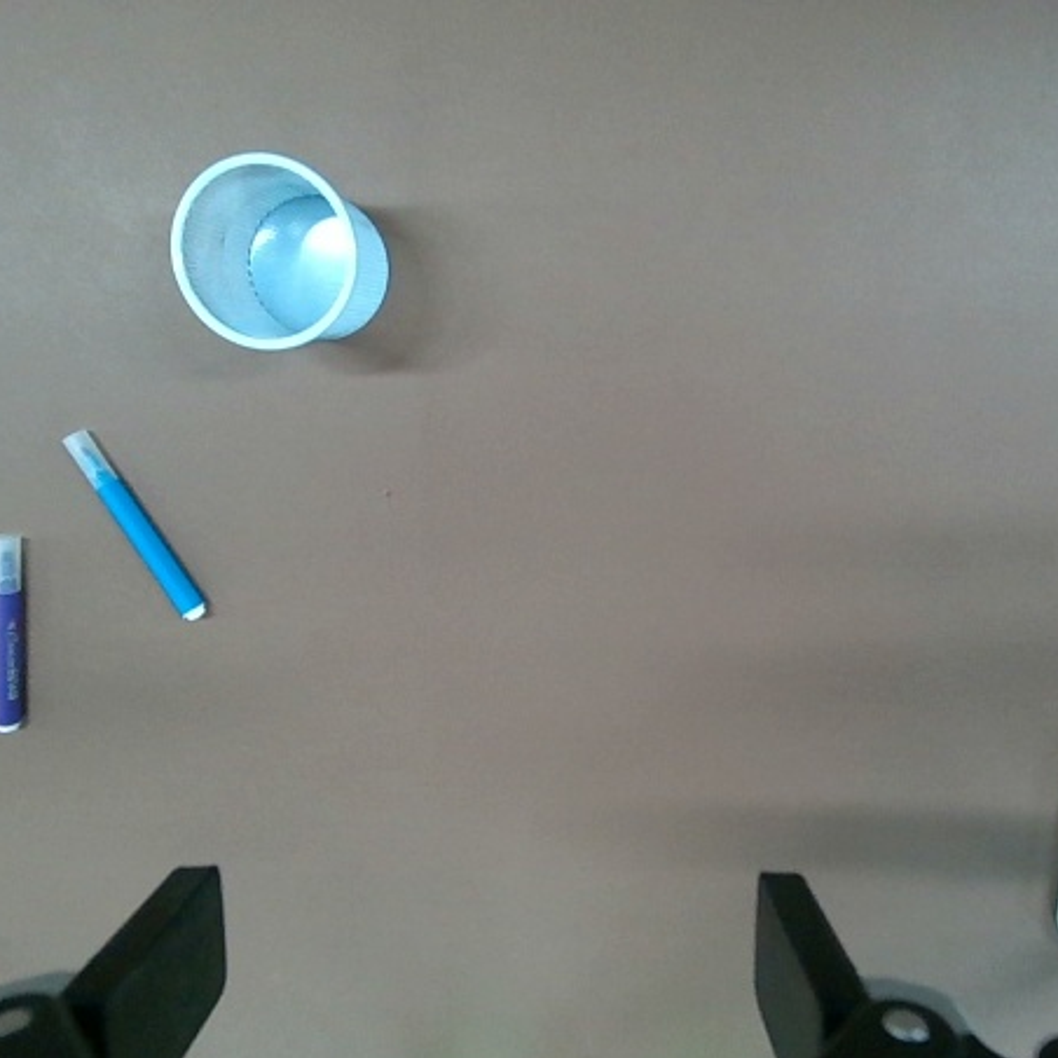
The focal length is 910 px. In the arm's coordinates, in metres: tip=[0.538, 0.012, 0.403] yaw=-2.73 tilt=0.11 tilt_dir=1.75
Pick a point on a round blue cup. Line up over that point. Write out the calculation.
Round blue cup: at (282, 263)
Spot straight below the gripper: (551, 517)
Gap right in the image: about -0.151 m
Gap up in the image: about 0.151 m
Image right, in the arm's axes = (cos(yaw), sin(yaw)) = (cos(-2.73), sin(-2.73)) = (-0.916, -0.400)
Image up, in the arm's axes = (-sin(yaw), cos(yaw)) = (0.400, -0.916)
Move = gap right * image right + gap up * image up = -0.151 * (-0.916, -0.400) + 0.151 * (0.400, -0.916) = (0.199, -0.078) m
Goal = tip + move = (0.538, 0.012) + (0.199, -0.078) = (0.737, -0.066) m
Length of the move = sqrt(0.199^2 + (-0.078)^2) = 0.214 m
Already lined up (within 0.02 m)? 0.214 >= 0.02, so no
